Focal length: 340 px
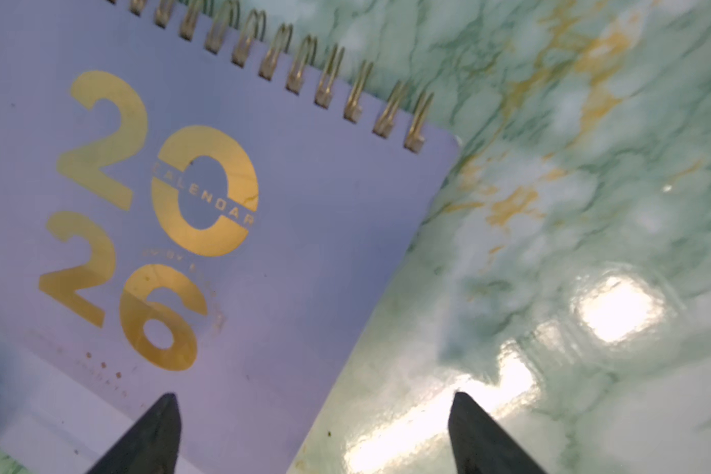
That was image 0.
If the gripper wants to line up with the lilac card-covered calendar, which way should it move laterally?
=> Left
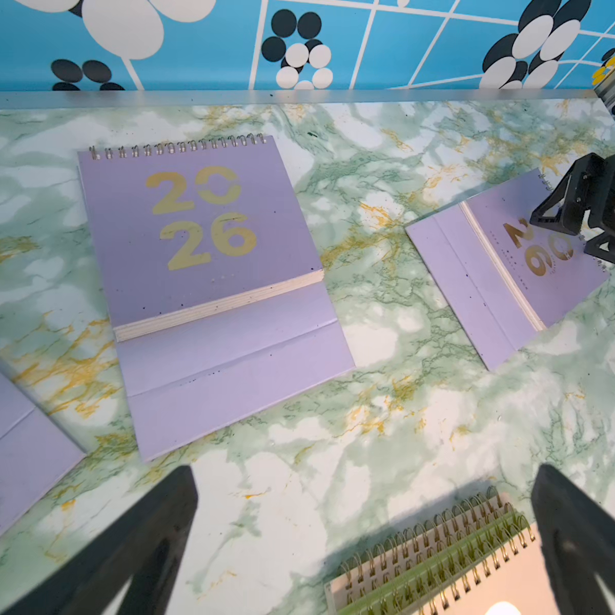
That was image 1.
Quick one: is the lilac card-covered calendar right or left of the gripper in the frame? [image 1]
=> Right
